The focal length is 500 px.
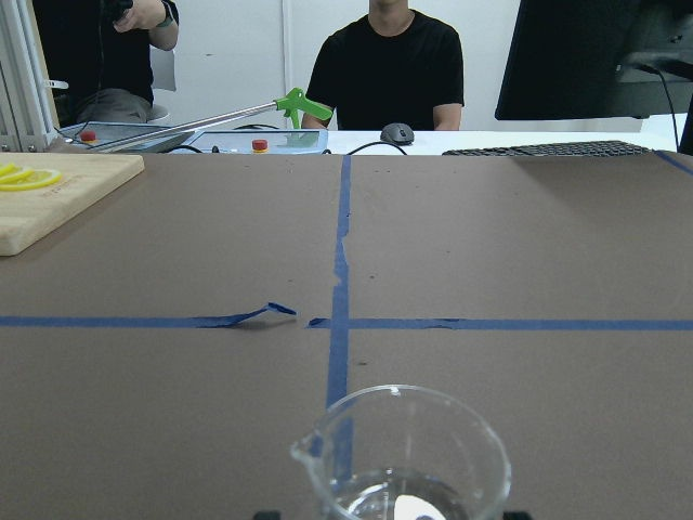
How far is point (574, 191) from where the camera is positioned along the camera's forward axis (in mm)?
520

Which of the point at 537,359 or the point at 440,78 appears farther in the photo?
the point at 440,78

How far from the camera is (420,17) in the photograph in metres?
1.547

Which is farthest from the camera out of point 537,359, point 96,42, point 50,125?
point 96,42

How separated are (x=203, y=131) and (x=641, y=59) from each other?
33.19 inches

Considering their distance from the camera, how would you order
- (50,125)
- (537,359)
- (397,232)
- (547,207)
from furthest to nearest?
(50,125) → (547,207) → (397,232) → (537,359)

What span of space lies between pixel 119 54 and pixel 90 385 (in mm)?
1493

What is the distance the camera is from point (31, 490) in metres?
0.184

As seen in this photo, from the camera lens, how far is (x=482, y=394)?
235 mm

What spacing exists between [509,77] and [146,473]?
0.638 metres

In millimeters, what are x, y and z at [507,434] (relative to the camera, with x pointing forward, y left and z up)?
(213, -68, -75)

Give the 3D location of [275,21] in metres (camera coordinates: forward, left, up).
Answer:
(2.303, 0.332, 1.092)

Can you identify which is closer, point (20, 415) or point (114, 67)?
point (20, 415)

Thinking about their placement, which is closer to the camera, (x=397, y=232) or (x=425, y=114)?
(x=397, y=232)

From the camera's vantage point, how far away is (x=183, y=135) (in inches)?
41.68

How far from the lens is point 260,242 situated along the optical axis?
393 millimetres

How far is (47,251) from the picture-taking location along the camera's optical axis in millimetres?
374

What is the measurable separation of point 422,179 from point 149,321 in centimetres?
35.3

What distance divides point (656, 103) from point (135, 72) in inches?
54.41

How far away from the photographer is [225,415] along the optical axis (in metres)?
0.221

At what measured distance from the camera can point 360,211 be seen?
1.508ft

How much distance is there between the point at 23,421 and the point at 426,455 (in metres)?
0.172

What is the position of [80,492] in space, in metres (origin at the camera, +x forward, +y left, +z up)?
(0.184, 0.099, -0.086)
